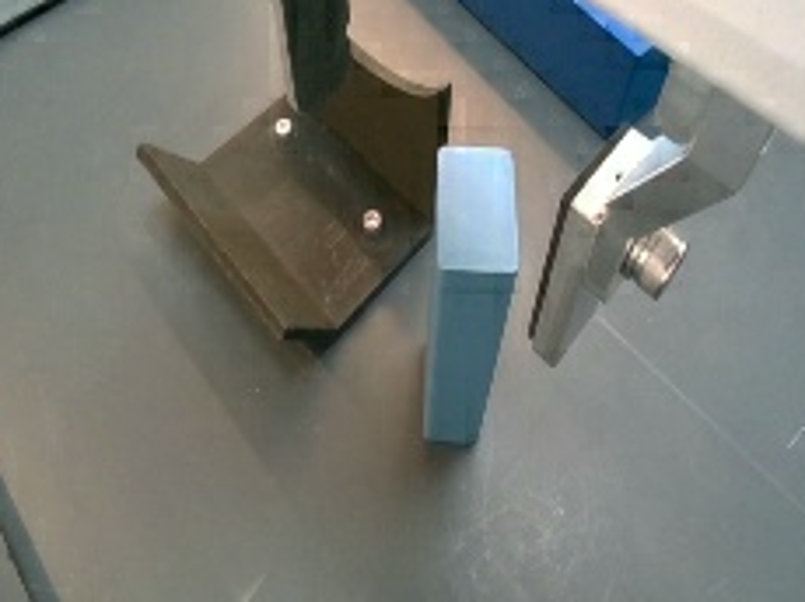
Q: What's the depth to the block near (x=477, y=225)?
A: about 17.6 centimetres
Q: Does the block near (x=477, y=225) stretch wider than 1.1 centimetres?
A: yes
